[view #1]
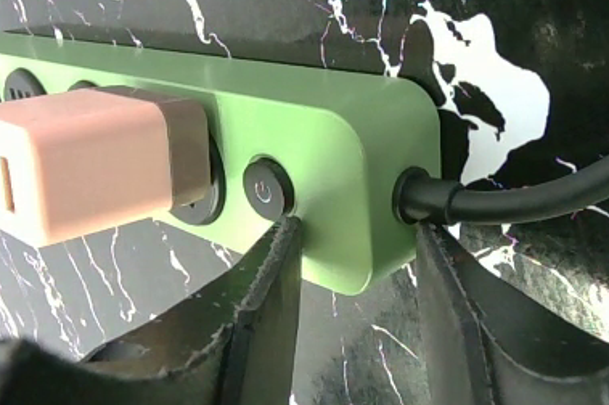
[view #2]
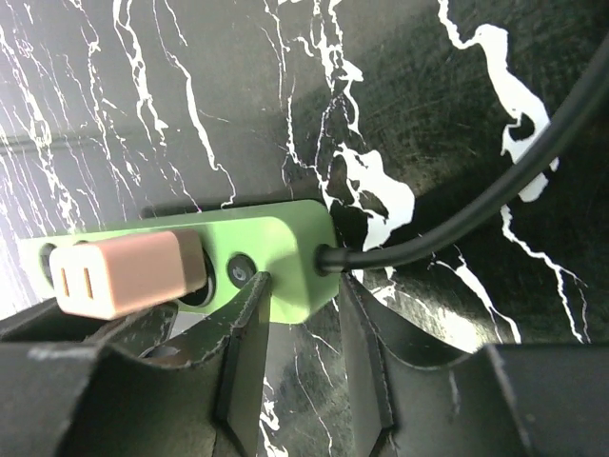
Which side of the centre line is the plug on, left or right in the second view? left
